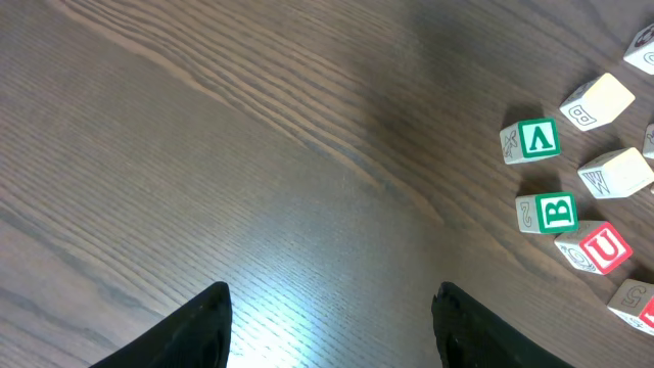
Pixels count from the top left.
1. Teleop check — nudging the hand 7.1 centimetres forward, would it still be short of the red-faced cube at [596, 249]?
Yes
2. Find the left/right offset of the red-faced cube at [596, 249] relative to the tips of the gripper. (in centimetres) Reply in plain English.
Roughly 20.4 centimetres right.
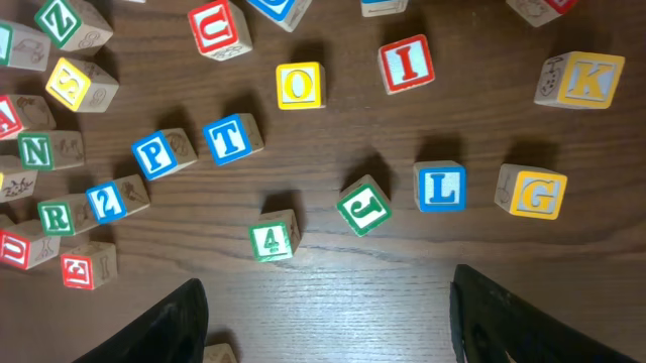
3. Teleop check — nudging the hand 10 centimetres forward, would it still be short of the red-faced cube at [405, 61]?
Yes
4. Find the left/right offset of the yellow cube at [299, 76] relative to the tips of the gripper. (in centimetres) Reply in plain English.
Roughly 1.5 centimetres left.
